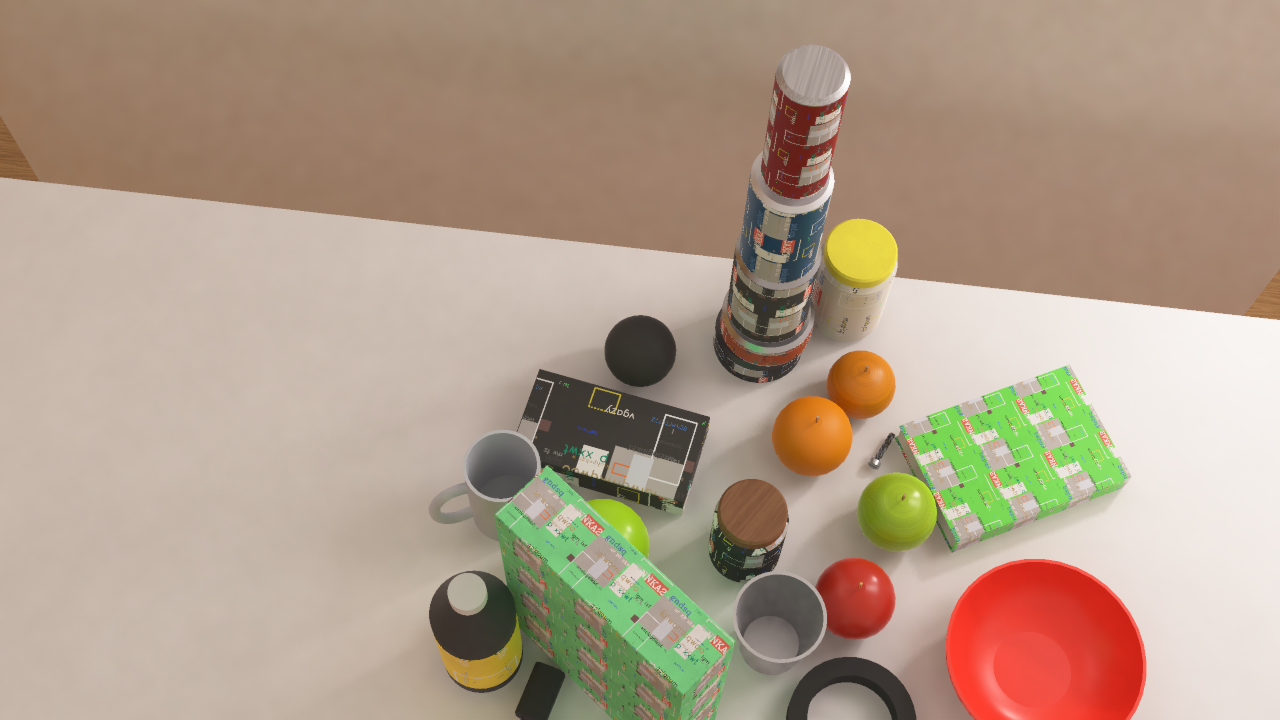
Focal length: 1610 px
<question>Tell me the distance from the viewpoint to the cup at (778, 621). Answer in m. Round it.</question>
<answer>1.4 meters</answer>
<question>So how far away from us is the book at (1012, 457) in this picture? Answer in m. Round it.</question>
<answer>1.5 meters</answer>
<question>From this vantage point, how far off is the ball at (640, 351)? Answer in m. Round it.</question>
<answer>1.5 meters</answer>
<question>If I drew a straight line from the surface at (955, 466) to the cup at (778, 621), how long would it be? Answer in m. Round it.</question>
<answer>0.2 meters</answer>
